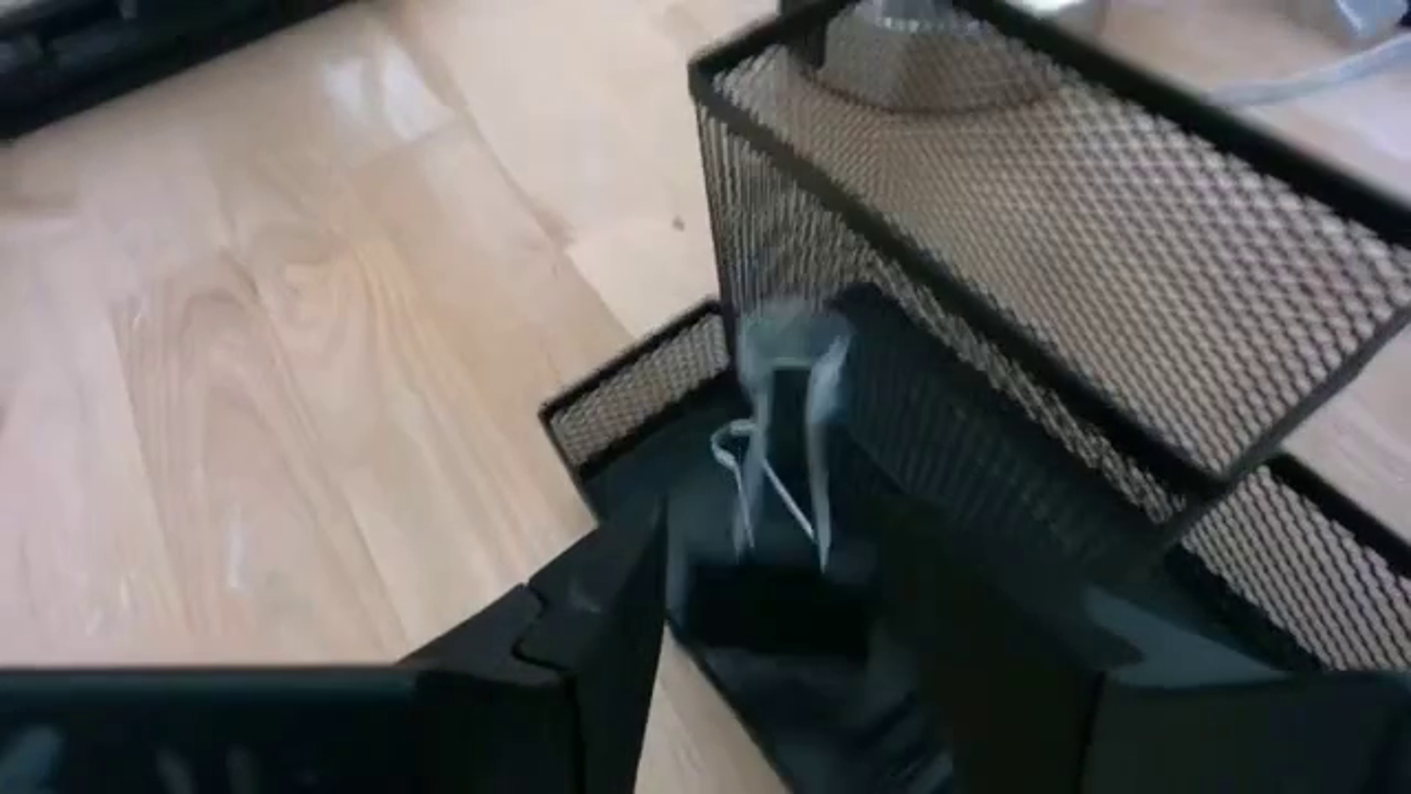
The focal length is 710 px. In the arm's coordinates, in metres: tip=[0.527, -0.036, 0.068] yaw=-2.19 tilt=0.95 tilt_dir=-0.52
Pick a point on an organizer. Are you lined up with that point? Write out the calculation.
Organizer: pixel (1114, 279)
Spot straight below the gripper: (792, 626)
Offset right in the image ≈ 0.103 m
Offset up in the image ≈ 0.103 m
Image right, in the arm's axes = (cos(yaw), sin(yaw)) = (cos(-2.19), sin(-2.19)) = (-0.580, -0.814)
Image up, in the arm's axes = (-sin(yaw), cos(yaw)) = (0.814, -0.580)
Move = offset right × image right + offset up × image up = 0.103 × (-0.580, -0.814) + 0.103 × (0.814, -0.580) = (0.024, -0.144) m
Target = tip + move = (0.527, -0.036) + (0.024, -0.144) = (0.551, -0.180) m
Length of the move = √(0.024² + (-0.144)²) = 0.146 m
Lined up (within 0.02 m)? 0.146 ≥ 0.02, so no
